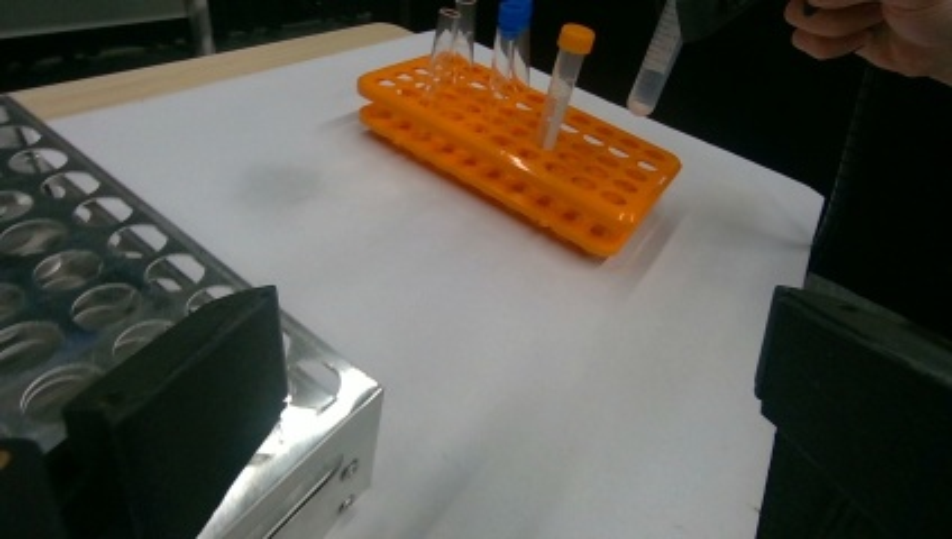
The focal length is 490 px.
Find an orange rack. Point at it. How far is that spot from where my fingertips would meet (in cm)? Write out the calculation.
Where the fingertips would meet: pixel (520, 297), depth ~ 11.2 cm
Orange rack: pixel (582, 187), depth ~ 33.8 cm
Forward = object depth - fingertip depth = 33.8 - 11.2 = 22.6 cm
Right of the fingertips ~ 6.5 cm
Down from the fingertips ~ -6.3 cm
Distance = sqrt(forward**2 + right**2 + down**2) = sqrt(22.6**2 + 6.5**2 + (-6.3)**2) = 24.3 cm
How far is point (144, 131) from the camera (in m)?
0.357
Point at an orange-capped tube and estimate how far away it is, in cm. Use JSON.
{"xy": [575, 39], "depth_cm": 29.7}
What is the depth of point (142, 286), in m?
0.167
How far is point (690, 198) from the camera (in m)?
0.440
